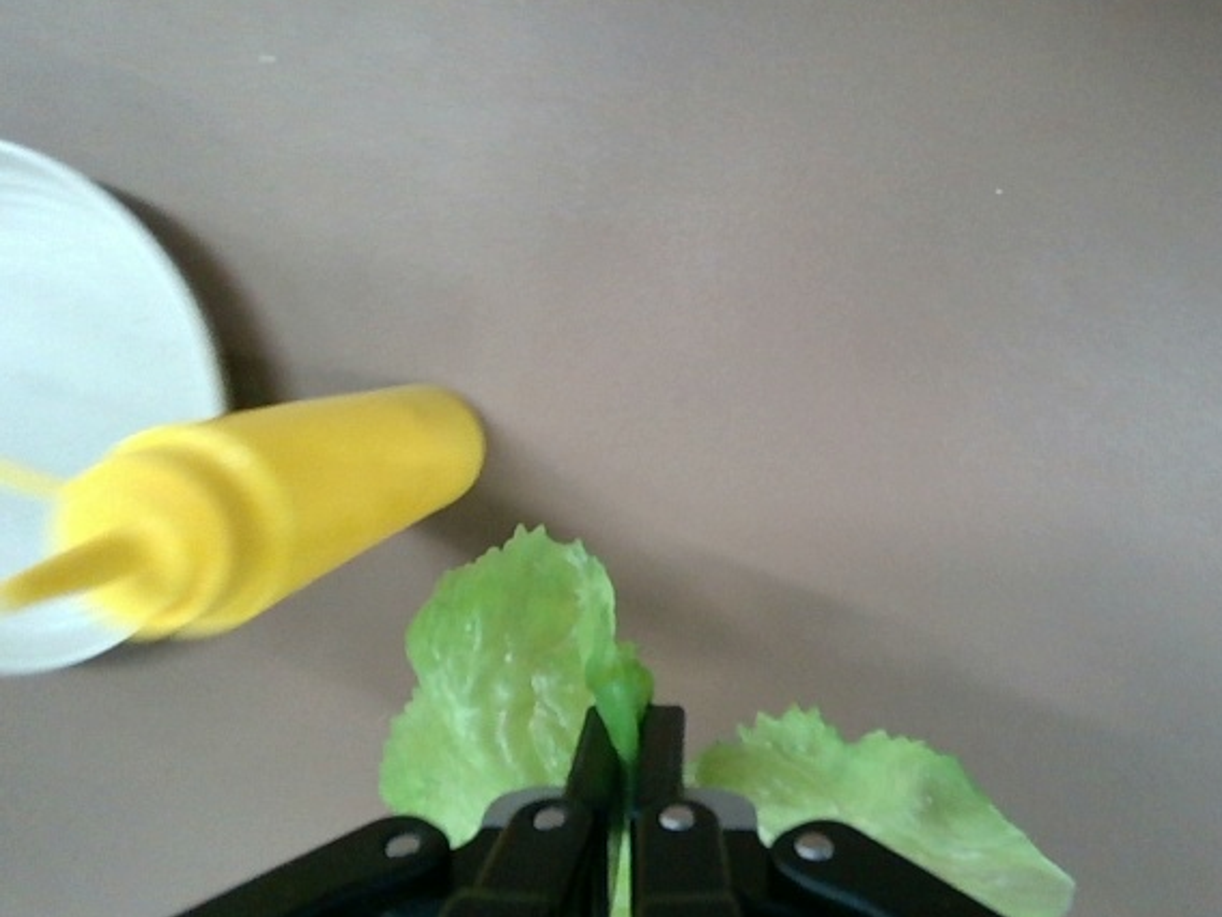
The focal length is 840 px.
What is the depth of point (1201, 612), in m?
0.293
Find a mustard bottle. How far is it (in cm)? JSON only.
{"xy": [199, 526], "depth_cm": 16.5}
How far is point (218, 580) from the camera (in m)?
0.169
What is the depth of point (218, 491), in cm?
17.1
